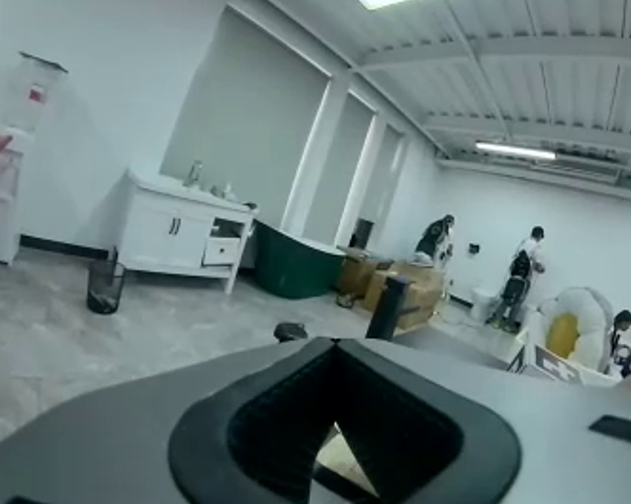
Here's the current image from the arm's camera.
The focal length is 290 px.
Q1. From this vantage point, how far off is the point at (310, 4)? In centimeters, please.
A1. ~230.8 cm

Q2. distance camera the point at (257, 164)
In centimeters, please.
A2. ~305.2 cm

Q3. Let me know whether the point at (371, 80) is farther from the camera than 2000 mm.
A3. Yes

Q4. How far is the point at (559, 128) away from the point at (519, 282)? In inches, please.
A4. ~88.7 in

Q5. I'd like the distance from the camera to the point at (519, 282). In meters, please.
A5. ~3.655 m

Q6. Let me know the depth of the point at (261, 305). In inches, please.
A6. ~106.2 in

